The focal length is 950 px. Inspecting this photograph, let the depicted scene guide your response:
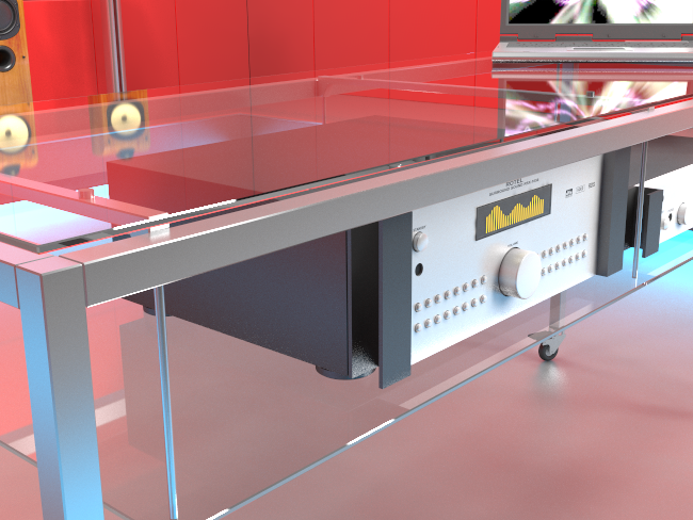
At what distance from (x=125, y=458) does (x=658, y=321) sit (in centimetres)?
189

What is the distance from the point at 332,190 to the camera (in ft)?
2.18

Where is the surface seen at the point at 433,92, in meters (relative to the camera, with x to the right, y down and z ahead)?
(0.10, -0.20, 1.10)

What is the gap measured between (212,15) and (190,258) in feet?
15.3

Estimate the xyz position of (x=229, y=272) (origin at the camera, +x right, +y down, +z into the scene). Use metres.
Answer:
(-0.11, 0.01, 0.87)

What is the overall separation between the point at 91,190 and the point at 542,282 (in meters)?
0.52

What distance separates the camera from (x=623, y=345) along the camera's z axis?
2.18 m

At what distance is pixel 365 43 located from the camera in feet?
15.3

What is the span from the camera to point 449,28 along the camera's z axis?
4.32 metres

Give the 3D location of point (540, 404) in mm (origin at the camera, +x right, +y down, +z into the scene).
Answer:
(385, 287, 1889)

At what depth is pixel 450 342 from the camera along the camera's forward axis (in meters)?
0.86

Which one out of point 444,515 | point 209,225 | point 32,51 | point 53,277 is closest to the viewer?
point 53,277

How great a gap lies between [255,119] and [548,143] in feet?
0.90

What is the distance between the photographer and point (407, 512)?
1514mm

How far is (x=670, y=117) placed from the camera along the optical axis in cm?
103

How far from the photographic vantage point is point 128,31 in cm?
461

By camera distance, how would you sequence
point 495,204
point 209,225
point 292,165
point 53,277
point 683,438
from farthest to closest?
point 683,438, point 495,204, point 292,165, point 209,225, point 53,277

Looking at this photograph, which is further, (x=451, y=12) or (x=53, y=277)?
(x=451, y=12)

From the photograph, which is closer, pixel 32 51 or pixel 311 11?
pixel 32 51

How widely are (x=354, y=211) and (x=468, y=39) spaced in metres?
3.77

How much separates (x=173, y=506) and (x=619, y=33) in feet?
4.25

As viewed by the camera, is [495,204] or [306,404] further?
[495,204]

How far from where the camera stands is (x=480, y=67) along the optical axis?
55.1 inches
